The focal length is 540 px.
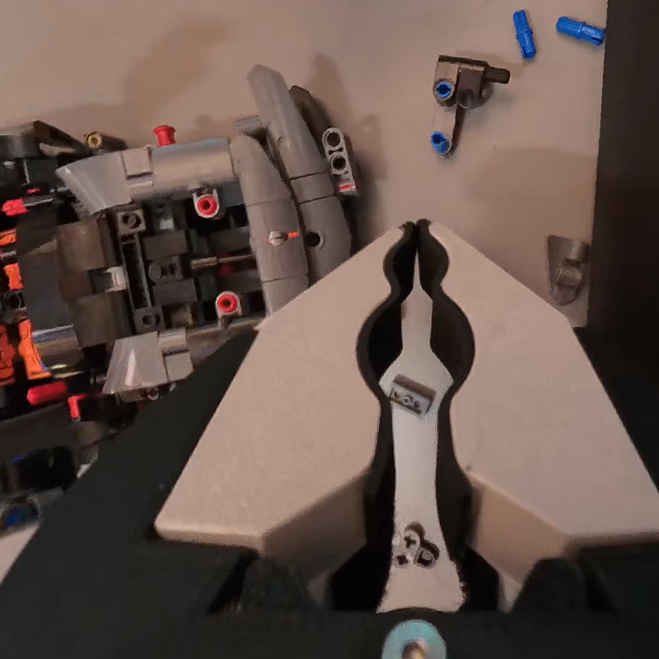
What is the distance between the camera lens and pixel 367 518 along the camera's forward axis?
0.075 m

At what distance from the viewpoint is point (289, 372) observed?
89 millimetres

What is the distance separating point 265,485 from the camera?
73 mm

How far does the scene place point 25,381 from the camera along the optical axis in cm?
23.4

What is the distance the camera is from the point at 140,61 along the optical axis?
8.72 inches

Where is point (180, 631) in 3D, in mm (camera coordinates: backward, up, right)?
(-57, -28, -13)

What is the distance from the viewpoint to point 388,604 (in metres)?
0.213

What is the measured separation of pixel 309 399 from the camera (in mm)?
84

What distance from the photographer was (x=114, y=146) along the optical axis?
22.3cm

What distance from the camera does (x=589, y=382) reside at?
79 millimetres
